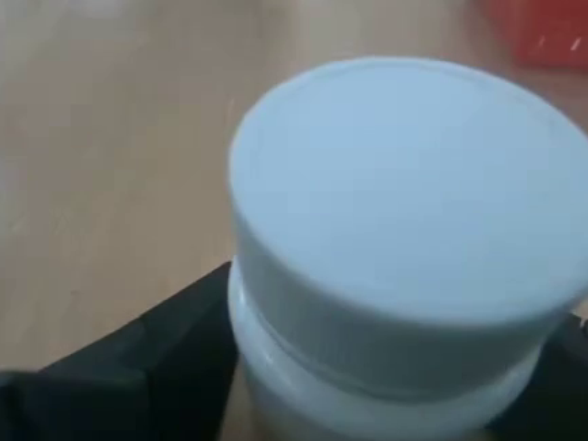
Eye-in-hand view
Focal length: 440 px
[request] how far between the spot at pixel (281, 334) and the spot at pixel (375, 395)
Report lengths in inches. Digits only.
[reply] 0.6
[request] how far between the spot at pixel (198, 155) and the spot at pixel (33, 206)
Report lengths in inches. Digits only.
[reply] 1.7
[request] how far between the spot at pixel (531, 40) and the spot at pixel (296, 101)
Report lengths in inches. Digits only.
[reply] 5.2
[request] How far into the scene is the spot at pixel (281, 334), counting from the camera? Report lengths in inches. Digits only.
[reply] 2.5
